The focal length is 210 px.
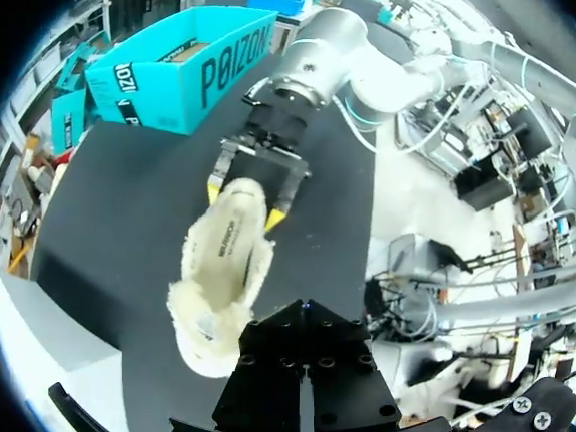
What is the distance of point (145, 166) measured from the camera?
0.304m

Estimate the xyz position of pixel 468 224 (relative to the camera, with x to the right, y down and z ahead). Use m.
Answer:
(1.941, 0.057, 1.680)

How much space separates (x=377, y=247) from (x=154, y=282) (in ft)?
3.668

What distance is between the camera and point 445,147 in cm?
138.5

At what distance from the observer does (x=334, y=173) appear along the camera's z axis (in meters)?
0.394

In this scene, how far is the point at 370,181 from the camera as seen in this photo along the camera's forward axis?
414 millimetres

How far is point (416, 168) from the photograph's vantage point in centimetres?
166.1

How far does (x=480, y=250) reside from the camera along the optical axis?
162.7cm

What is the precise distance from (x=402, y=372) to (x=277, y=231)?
910mm

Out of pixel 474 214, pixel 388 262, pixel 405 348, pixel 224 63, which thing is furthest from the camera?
pixel 474 214

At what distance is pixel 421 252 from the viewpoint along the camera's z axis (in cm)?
89.9

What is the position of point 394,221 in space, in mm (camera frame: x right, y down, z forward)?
(740, 29, 1352)

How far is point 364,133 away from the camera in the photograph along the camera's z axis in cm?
47.0

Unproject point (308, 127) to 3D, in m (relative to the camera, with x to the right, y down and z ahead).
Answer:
(0.040, -0.189, 0.424)

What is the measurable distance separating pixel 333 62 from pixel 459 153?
6.364ft

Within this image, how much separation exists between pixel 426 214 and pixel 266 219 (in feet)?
5.426

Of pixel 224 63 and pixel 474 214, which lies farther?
pixel 474 214

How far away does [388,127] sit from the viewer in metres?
1.770

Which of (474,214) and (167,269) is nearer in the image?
(167,269)

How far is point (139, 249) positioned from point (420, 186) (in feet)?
6.360

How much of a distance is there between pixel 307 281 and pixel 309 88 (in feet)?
0.903

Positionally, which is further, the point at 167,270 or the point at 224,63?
the point at 224,63

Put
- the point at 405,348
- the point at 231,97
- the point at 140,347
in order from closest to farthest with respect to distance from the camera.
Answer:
1. the point at 140,347
2. the point at 231,97
3. the point at 405,348
